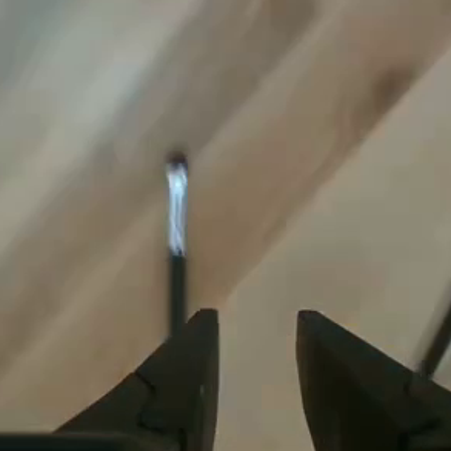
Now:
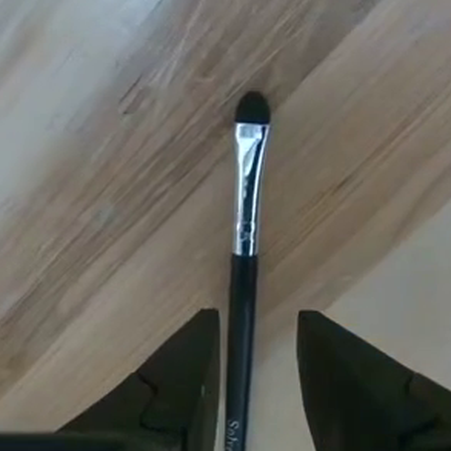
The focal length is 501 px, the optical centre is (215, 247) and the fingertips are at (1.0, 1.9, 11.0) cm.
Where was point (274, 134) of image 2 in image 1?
[191, 177]
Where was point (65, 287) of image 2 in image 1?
[59, 284]
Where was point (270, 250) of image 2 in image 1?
[194, 251]
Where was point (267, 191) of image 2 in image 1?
[189, 212]
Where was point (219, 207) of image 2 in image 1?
[160, 223]
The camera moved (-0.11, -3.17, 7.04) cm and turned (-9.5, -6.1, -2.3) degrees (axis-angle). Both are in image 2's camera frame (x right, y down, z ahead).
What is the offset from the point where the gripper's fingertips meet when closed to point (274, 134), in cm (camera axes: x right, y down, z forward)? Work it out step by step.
Match in image 1: (191, 177)
Lens distortion: small
Without the rotation = (191, 177) rotated by (9.5, 6.1, 2.3) degrees = (249, 89)
Disparity in y = 89 - 134 = -45 px
Pixels from centre = 89 - 247 = -158 px
Depth = (focal length * move down - pixels from centre * move ahead) / disparity = (501 * (-3.17) - (-158) * 7.04) / (-45) = (-1588.17 - (-1112.32)) / (-45) = -475.85 / (-45) = 10.6 cm
Right of the camera = (x - centre x) * depth / focal length = (274 - 215) * 10.6 / 501 = 1.2 cm
Down from the camera = (y - centre y) * depth / focal length = (134 - 247) * 10.6 / 501 = -2.4 cm
Offset = (right, down, depth) - fingertips = (1.2, -2.4, 10.6) - (1.0, 1.9, 11.0) = (0.2, -4.3, -0.4) cm
Between the fingers? no
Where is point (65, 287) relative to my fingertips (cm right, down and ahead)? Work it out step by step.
Match in image 1: (59, 284)
Lens distortion: small
Without the rotation = (59, 284) rotated by (9.5, 6.1, 2.3) degrees = (116, 196)
Disparity in y = 196 - 287 = -91 px
Pixels from centre = 196 - 247 = -51 px
Depth = (focal length * move down - pixels from centre * move ahead) / disparity = (501 * (-3.17) - (-51) * 7.04) / (-91) = (-1588.17 - (-359.04)) / (-91) = -1229.13 / (-91) = 13.5 cm
Right of the camera = (x - centre x) * depth / focal length = (65 - 215) * 13.5 / 501 = -4.0 cm
Down from the camera = (y - centre y) * depth / focal length = (287 - 247) * 13.5 / 501 = 1.1 cm
Offset = (right, down, depth) - fingertips = (-4.0, 1.1, 13.5) - (1.0, 1.9, 11.0) = (-5.0, -0.8, 2.5) cm
Between the fingers? no
